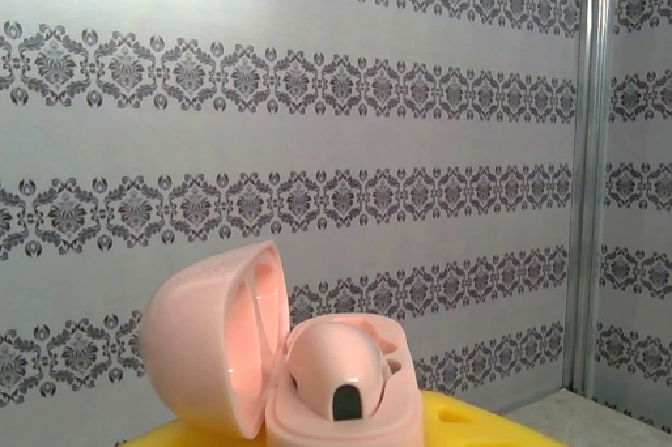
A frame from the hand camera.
Operator: If the wrist camera rolled 180 degrees about its lens axis, on which side of the pale pink earbud at column 337, row 367 would the case lid appear, left or right?
Robot: right
Operator: Does nudging the case lid on its right side, as the camera sees it, move it closer or farther, relative to the pale pink earbud at column 337, row 367?
Robot: farther
